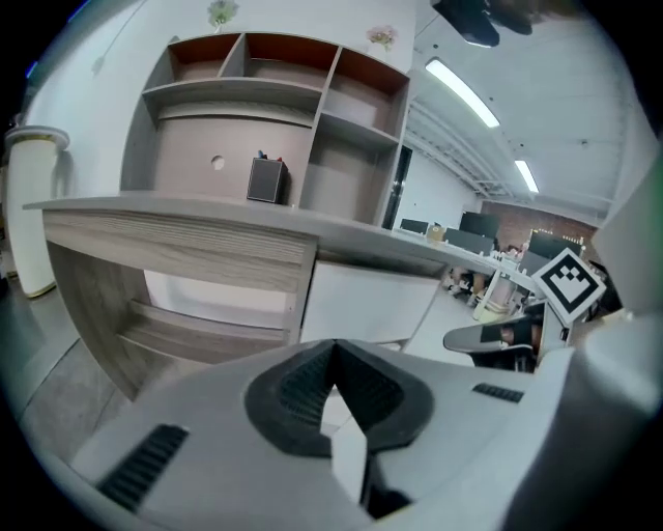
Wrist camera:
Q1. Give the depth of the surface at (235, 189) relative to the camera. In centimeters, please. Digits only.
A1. 44.4

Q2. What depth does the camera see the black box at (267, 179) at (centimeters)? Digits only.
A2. 38.4

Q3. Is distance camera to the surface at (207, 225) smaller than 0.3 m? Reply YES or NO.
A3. YES

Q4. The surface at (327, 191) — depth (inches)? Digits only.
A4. 20.2

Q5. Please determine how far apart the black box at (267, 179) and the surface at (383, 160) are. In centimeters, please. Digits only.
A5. 40.0

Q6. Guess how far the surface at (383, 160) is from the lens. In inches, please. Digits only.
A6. 18.9

